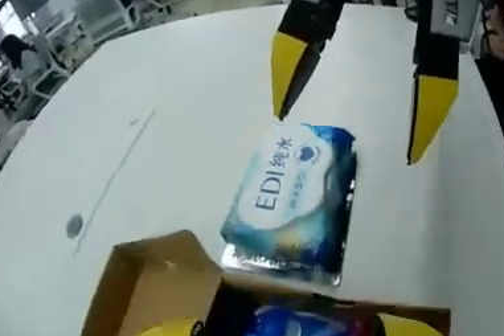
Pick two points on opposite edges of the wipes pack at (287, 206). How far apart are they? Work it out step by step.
Actual size ~ 14.3 cm
Opposite edges: (277, 270), (301, 124)
Size in the image = sqrt((301 - 277)**2 + (270 - 124)**2) = 148 px
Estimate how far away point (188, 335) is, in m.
0.09
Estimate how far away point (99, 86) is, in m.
0.58
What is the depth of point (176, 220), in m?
0.32
